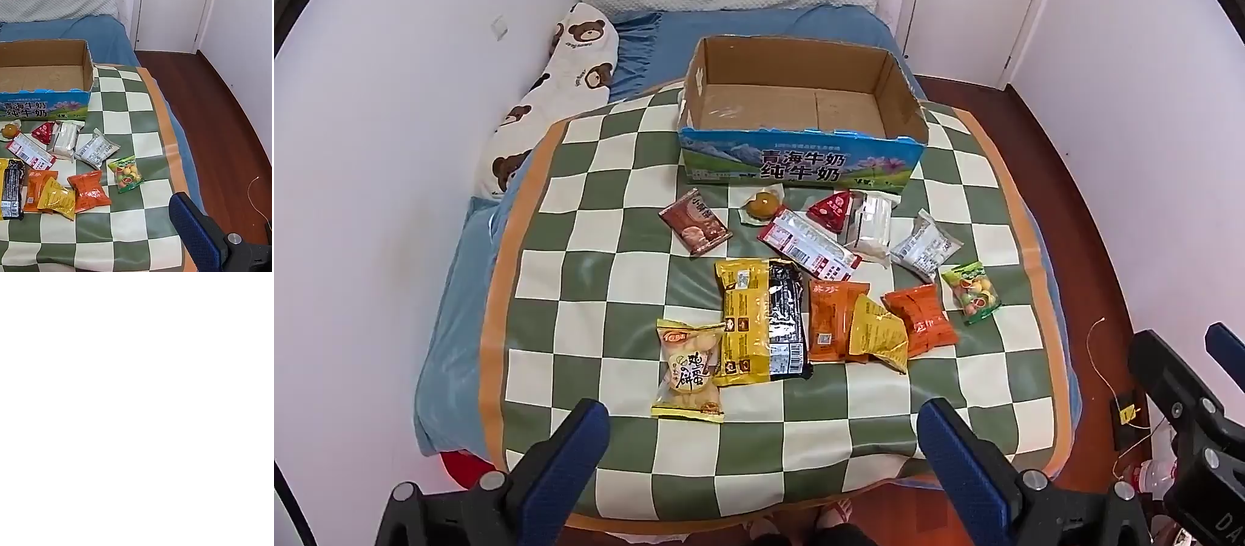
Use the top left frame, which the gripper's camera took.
Quick one: depth of point column 207, row 62? About 2.34 metres
Taking point column 20, row 39 as the reference, how far behind it is point column 254, row 88 in depth? About 0.41 metres
How far is point column 8, row 26 from me, looking through this camera? About 1.39 metres
Would you say point column 55, row 148 sits under 0.8 metres away from the camera? Yes
